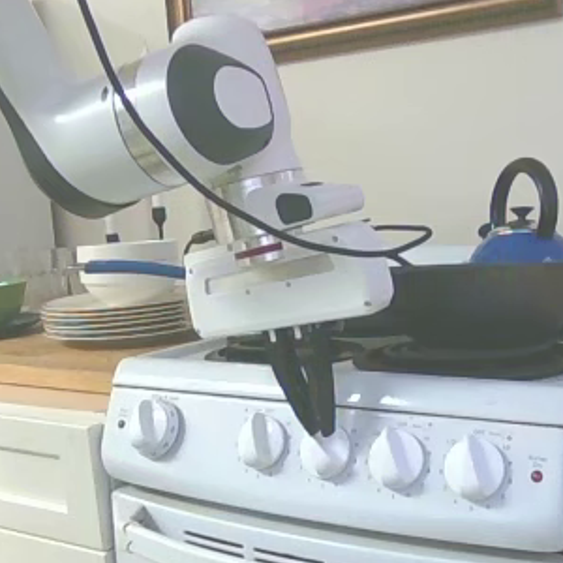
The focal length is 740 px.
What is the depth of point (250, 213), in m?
0.59
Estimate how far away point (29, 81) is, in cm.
52.1
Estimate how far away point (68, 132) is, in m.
0.52
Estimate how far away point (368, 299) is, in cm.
57.1
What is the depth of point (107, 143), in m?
0.51
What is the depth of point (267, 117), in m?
0.55
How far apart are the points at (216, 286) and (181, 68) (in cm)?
21.7
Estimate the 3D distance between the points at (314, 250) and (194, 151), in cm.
13.2
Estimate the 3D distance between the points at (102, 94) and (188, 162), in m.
0.08
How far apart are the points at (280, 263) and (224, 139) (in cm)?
13.4
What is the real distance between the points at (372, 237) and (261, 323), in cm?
12.6
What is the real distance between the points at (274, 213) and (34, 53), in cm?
20.3
